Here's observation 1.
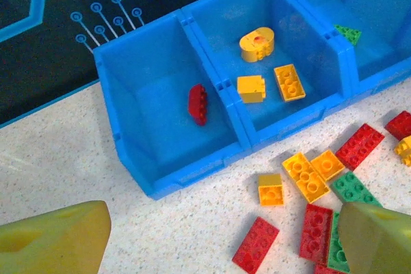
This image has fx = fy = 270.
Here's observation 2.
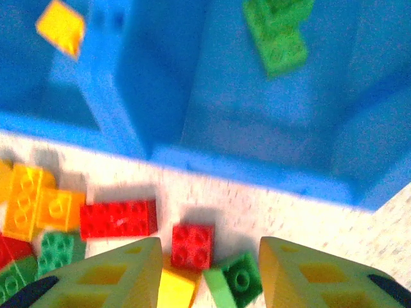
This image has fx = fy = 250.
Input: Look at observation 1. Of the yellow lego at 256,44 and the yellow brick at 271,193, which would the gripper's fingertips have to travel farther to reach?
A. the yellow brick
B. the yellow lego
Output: B
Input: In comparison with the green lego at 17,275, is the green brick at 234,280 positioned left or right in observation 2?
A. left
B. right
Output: B
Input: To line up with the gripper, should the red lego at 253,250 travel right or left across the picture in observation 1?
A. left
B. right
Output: A
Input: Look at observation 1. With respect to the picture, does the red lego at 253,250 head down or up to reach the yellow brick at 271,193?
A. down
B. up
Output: B
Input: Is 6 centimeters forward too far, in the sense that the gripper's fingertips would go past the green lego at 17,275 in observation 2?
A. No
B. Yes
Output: A
